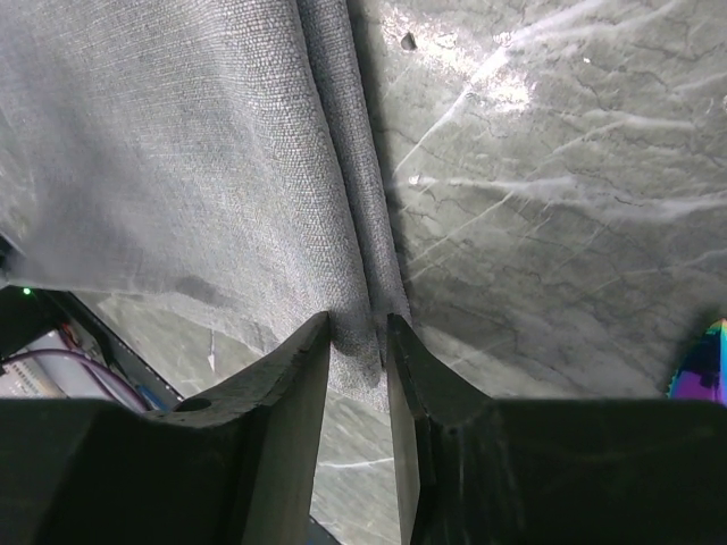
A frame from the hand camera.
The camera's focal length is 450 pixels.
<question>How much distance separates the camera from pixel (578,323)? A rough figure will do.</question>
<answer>Around 120 millimeters.</answer>
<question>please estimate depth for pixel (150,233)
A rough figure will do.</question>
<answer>It's 231 millimeters away.</answer>
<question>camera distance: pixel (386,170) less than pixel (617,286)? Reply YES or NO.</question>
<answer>NO</answer>
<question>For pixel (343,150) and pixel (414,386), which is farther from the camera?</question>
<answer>Farther: pixel (343,150)</answer>
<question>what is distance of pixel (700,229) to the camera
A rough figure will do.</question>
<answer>About 91 millimeters.</answer>
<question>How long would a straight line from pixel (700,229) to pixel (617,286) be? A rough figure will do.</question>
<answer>Close to 22 millimeters.</answer>
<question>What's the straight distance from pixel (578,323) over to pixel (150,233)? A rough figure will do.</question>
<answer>Somewhere around 207 millimeters.</answer>
